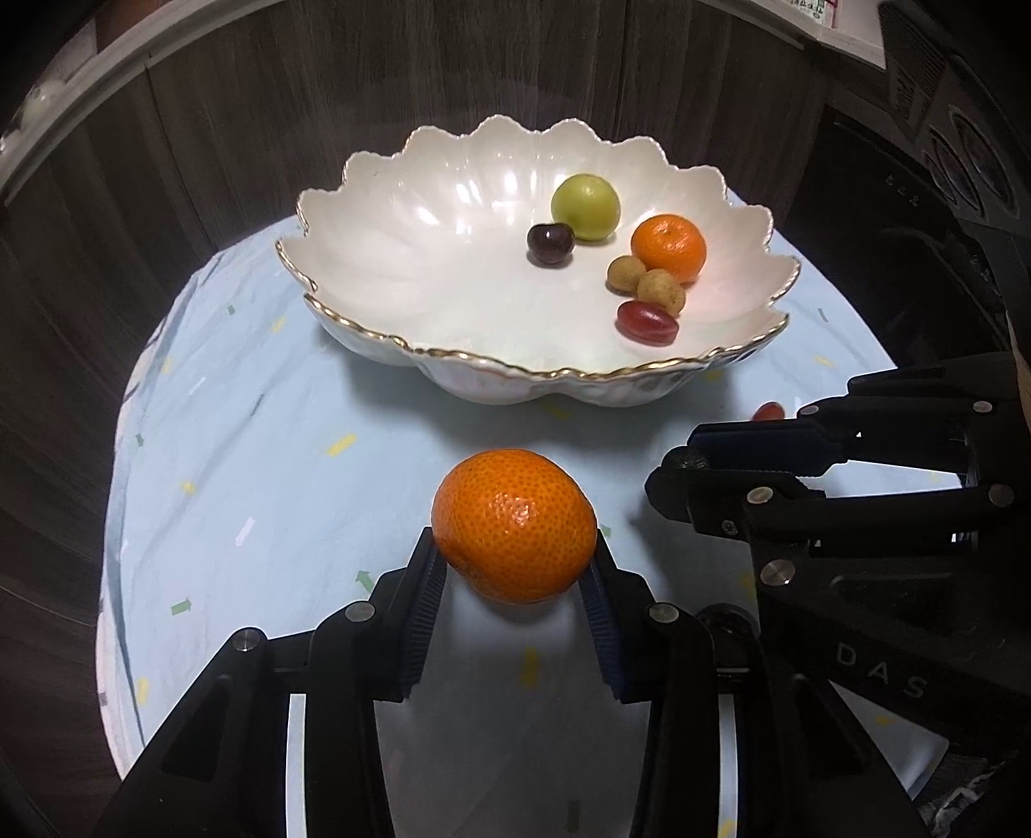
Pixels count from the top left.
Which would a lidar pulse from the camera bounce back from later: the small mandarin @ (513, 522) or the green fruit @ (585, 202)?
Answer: the green fruit
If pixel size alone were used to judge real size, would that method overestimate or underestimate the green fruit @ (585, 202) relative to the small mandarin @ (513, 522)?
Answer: underestimate
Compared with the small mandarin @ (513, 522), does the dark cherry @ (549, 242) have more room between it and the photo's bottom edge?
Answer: yes
